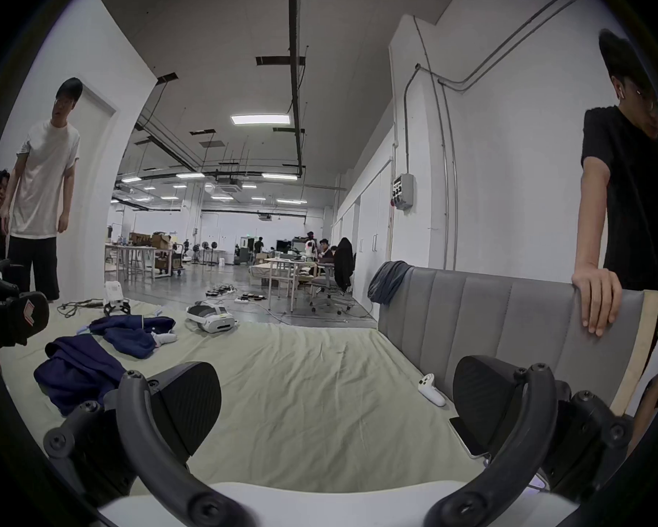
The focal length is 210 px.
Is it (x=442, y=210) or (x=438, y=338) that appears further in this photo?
(x=442, y=210)

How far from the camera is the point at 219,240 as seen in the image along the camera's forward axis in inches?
236.86

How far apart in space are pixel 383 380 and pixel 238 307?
9.276 feet

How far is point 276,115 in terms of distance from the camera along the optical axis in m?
3.151

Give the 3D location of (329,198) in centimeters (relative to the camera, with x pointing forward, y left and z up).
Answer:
(640.7, -1.0, 207.0)

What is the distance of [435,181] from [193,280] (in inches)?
210.98

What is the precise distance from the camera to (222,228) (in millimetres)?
6020

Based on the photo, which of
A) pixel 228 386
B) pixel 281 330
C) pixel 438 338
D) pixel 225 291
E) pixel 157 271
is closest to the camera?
pixel 228 386

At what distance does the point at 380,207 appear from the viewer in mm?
3213

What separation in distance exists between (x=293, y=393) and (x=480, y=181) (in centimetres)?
238.6

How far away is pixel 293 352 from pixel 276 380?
0.212 m

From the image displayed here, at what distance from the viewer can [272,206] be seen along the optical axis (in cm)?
619.2

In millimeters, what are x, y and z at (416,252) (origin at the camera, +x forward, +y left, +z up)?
(1978, -892, 109)

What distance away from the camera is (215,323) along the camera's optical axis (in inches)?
32.77

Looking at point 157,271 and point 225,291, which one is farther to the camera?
point 157,271

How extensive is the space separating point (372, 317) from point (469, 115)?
10.108ft

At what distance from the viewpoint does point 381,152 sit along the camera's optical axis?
3.212 m

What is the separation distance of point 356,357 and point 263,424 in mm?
480

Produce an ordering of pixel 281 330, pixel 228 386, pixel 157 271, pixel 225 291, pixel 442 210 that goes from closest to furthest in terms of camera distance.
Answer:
pixel 228 386
pixel 281 330
pixel 442 210
pixel 225 291
pixel 157 271

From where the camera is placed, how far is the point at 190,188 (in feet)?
19.174

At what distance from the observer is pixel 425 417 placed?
0.403m

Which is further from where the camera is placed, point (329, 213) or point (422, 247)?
point (329, 213)

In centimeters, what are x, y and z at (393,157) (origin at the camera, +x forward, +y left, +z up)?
(266.2, -93.4, 154.8)
